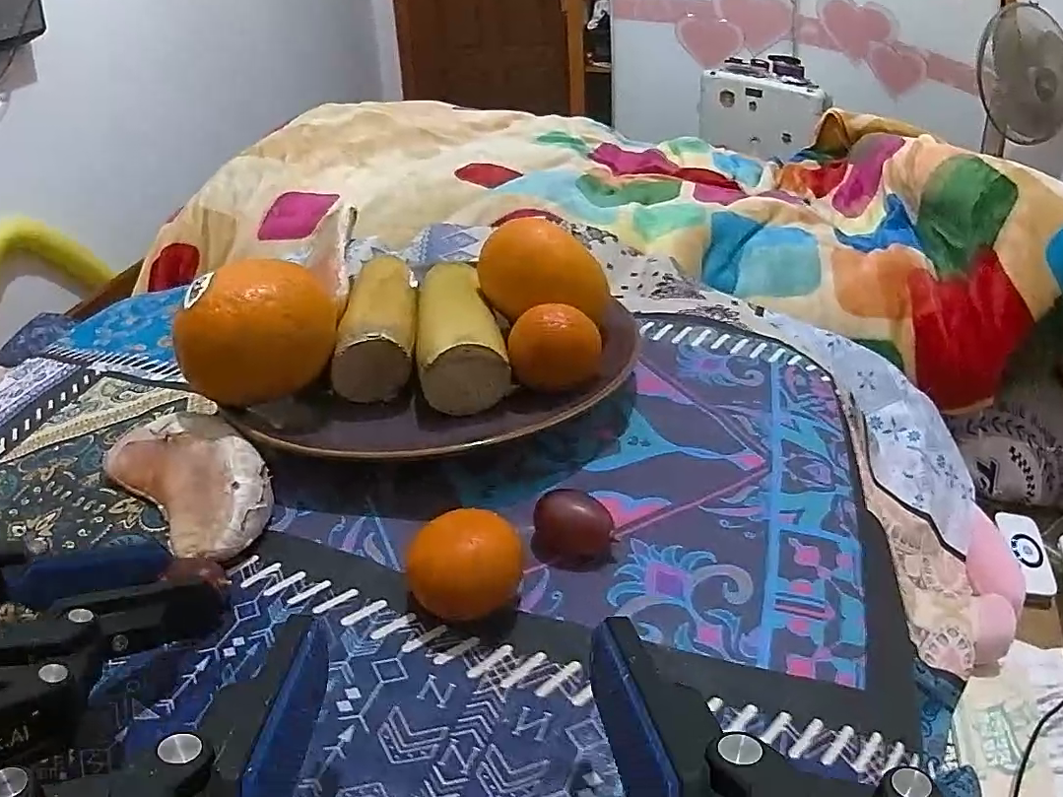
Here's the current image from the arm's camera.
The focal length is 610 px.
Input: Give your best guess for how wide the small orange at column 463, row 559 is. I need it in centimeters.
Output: 3.3 centimeters.
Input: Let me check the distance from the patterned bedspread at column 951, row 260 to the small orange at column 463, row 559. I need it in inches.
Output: 25.0 inches.
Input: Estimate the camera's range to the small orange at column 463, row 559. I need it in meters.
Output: 0.162 meters.
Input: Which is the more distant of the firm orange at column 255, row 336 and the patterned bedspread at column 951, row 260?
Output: The patterned bedspread.
